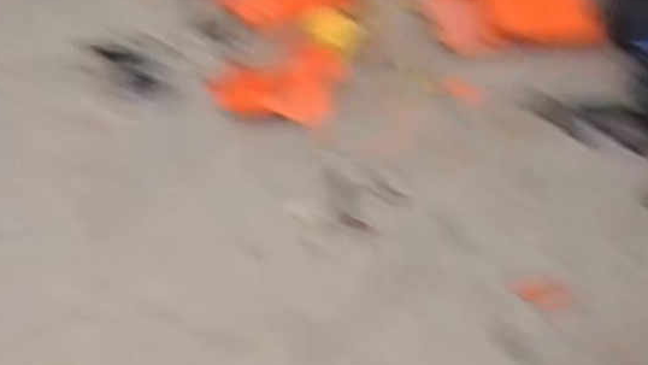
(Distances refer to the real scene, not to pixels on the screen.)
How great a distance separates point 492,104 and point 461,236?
41.7 cm

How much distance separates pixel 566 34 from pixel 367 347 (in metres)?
0.99

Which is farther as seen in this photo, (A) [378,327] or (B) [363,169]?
(B) [363,169]

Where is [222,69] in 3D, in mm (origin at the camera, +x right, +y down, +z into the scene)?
(-244, -268, 1691)

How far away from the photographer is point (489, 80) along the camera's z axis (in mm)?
1665

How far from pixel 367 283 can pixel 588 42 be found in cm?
86.4

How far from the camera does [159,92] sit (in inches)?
65.75

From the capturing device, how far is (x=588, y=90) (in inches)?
62.07

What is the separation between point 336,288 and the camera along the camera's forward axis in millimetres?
1210

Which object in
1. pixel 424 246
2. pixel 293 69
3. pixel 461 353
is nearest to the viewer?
pixel 461 353

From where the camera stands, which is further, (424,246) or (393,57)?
(393,57)

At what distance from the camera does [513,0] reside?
187.8cm

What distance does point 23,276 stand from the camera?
51.20 inches

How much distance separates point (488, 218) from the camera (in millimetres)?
1295

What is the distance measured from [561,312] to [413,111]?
2.000ft

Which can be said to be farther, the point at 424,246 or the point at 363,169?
the point at 363,169

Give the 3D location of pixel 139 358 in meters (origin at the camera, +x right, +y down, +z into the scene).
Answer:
(-0.318, 0.303, 1.181)

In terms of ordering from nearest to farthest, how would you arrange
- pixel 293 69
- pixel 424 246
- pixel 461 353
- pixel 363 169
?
pixel 461 353 < pixel 424 246 < pixel 363 169 < pixel 293 69

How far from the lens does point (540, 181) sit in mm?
1306

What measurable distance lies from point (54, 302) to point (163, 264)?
21.0cm

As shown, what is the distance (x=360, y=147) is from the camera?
148.7cm

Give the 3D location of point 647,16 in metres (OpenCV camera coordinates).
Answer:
(0.718, -0.367, 1.641)

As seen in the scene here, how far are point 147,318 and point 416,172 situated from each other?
0.59m
